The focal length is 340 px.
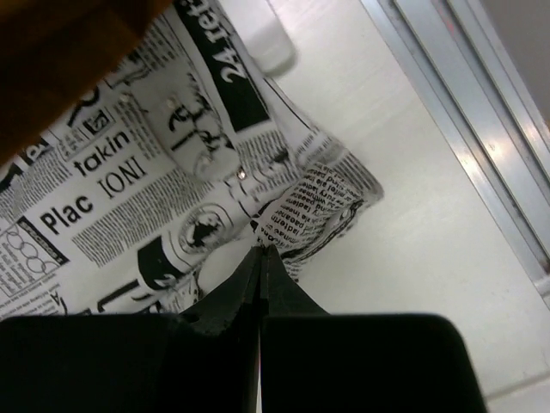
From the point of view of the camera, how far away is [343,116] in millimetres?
268

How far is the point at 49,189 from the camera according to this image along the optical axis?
30.9 cm

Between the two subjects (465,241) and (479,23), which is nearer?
(479,23)

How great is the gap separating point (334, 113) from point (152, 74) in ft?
0.48

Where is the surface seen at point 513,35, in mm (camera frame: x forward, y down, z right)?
(247, -127, 174)

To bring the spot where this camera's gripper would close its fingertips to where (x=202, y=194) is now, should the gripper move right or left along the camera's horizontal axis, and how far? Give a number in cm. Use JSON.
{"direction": "left", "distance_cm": 6.0}

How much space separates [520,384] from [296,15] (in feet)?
1.32

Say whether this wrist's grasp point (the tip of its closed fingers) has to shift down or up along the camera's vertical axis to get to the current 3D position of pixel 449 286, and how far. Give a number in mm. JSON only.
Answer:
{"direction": "down", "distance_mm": 52}

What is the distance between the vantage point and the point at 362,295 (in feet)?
1.05

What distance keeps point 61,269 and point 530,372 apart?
0.48 meters

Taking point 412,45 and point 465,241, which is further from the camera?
point 465,241

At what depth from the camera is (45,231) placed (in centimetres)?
32.4

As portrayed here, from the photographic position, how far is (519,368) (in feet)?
1.09

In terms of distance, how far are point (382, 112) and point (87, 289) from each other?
32.3cm

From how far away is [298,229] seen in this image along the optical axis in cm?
18.8

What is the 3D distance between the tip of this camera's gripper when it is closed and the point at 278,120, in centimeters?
15.1

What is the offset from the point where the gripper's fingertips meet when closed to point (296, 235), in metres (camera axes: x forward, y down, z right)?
(0.040, -0.005, 0.016)

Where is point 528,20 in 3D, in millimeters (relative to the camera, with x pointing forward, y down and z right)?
(235, -132, 176)

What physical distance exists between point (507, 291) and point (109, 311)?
378 millimetres

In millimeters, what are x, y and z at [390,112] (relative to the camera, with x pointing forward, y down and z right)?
(264, -75, 89)

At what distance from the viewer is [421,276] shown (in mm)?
308

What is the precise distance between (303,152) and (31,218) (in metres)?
0.27

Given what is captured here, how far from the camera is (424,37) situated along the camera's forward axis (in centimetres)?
25.2

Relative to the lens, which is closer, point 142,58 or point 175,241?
point 142,58

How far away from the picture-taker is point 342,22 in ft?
0.81
